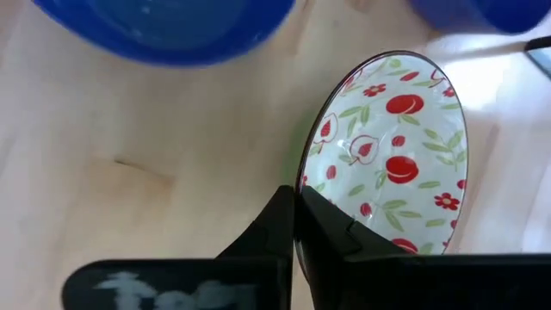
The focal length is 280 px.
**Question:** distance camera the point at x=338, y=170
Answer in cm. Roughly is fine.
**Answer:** Roughly 17cm

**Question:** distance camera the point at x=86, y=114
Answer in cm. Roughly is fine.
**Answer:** Roughly 14cm

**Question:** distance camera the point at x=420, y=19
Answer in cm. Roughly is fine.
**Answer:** Roughly 21cm

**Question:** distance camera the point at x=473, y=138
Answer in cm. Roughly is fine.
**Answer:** Roughly 26cm

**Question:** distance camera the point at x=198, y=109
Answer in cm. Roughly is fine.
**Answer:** Roughly 16cm

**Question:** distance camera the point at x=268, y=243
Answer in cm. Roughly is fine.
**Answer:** Roughly 6cm

